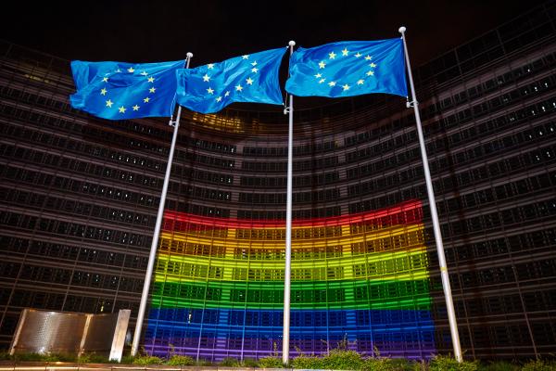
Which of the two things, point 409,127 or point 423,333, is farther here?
point 409,127

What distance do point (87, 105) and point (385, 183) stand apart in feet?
111

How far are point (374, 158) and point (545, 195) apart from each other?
62.6ft

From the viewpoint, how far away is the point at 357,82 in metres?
25.2

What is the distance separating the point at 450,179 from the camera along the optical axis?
142 feet

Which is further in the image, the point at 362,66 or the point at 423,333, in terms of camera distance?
the point at 423,333

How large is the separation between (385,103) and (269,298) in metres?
28.9

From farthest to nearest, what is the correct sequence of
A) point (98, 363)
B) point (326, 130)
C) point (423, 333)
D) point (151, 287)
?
1. point (326, 130)
2. point (151, 287)
3. point (423, 333)
4. point (98, 363)

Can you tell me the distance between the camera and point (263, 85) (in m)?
26.8

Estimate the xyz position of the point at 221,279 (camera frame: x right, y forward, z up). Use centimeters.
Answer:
(-678, 4756, -1138)

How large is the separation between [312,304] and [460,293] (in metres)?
15.6

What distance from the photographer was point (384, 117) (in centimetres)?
5134

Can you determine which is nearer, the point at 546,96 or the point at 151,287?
the point at 546,96

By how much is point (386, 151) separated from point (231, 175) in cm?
2114

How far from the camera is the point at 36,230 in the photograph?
144 ft

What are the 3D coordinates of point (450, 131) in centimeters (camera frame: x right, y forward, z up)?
(1987, 4519, 623)

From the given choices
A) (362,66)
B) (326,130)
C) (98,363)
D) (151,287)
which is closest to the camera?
(98,363)

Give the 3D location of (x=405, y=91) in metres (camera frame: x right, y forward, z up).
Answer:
(7.78, 24.02, 5.75)

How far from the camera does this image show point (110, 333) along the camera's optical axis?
844 inches

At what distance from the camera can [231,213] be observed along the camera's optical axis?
171 feet

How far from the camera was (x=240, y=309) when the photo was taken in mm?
45625

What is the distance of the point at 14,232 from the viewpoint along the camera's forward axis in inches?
1689

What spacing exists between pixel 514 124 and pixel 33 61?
2276 inches
